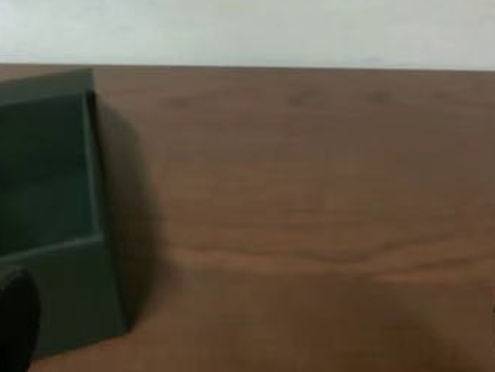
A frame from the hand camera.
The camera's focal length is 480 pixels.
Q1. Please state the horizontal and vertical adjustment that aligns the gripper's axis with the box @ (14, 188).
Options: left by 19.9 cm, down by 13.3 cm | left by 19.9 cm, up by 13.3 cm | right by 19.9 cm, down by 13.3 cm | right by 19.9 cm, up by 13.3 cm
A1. left by 19.9 cm, down by 13.3 cm

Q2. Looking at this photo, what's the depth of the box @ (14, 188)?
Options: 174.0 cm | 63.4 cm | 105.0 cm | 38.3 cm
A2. 38.3 cm

